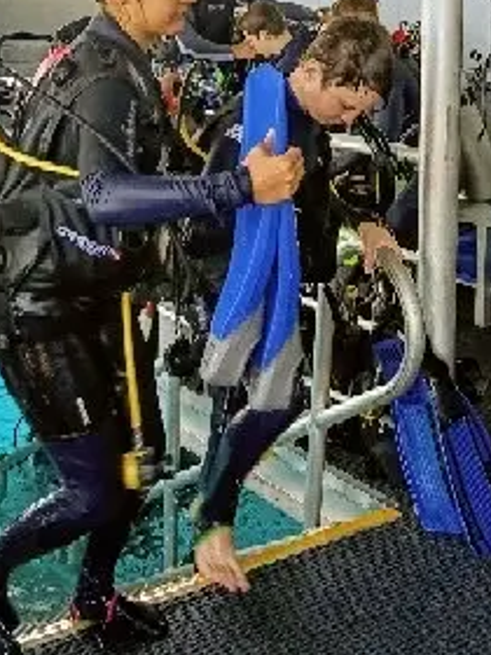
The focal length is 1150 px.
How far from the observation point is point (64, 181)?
223 cm

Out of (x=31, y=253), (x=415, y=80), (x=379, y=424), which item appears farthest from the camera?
(x=415, y=80)

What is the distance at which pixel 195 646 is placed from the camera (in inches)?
104

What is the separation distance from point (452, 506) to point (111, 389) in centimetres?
110

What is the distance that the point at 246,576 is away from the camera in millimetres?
2879

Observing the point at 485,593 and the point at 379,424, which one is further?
the point at 379,424

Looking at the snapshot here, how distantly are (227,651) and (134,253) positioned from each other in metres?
0.94

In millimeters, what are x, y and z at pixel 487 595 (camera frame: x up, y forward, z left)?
(-652, 2814, -592)

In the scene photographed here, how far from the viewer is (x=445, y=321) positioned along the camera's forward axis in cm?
352

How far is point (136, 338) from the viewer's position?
7.96ft

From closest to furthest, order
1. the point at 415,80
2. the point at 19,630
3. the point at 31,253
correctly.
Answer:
the point at 31,253 < the point at 19,630 < the point at 415,80

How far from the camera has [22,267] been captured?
2.31 meters

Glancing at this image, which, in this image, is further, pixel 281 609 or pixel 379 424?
pixel 379 424

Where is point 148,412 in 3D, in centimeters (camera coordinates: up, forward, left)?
(-18, 247, 20)

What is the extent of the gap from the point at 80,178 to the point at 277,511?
8.05 feet

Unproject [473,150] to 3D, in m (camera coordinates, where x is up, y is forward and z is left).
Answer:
(0.78, 4.97, -1.01)

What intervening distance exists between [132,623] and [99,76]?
48.4 inches

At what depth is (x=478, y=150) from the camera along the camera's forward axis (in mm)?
4989

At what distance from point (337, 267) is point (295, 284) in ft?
2.29

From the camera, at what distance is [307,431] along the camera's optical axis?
3024 millimetres

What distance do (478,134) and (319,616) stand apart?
2924 mm

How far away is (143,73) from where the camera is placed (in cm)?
226
